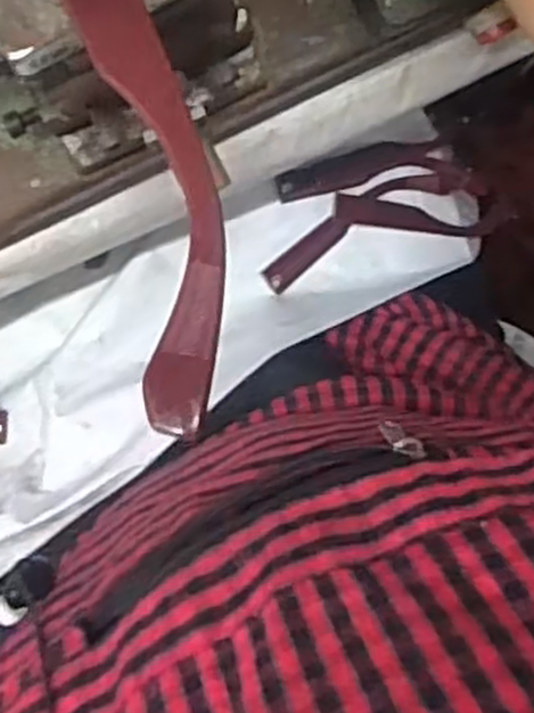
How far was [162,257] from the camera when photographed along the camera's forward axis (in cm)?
53.5

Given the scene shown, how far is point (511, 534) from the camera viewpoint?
269 mm

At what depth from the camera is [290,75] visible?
0.37m

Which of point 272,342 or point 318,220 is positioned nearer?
point 272,342

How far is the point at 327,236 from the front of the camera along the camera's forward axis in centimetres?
57.9

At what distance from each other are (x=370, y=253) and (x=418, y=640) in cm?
37.6

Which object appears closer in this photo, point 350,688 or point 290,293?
point 350,688

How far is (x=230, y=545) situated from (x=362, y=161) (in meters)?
0.36

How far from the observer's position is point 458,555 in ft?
0.88

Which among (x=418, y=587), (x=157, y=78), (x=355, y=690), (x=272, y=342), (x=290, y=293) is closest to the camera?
(x=157, y=78)

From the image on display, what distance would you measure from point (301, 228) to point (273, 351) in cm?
10.7

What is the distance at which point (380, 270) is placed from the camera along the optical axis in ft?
1.92

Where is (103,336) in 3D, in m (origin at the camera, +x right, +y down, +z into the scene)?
(-0.094, -0.012, 0.511)

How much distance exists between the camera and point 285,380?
0.48 meters

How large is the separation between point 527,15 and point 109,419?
0.30 metres

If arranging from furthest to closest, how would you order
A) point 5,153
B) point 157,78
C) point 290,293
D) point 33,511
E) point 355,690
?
point 290,293, point 33,511, point 5,153, point 355,690, point 157,78

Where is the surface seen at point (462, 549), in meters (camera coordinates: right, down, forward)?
(0.058, 0.056, 0.270)

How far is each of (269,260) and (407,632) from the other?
34.8 centimetres

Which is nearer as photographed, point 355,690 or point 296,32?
point 355,690

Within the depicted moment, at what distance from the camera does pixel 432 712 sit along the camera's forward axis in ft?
0.73

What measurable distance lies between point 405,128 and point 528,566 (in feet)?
1.45

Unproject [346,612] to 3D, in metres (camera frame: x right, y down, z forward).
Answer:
(0.023, 0.071, 0.260)

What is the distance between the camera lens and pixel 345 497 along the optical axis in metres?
0.30
